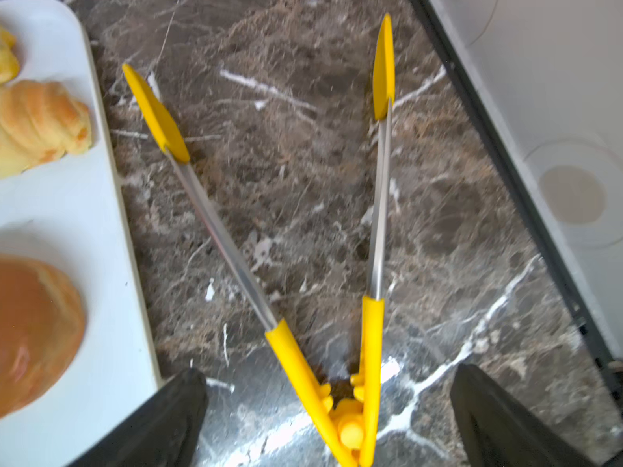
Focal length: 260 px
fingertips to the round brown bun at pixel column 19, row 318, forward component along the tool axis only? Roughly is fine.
0.05 meters

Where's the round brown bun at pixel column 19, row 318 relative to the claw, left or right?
left

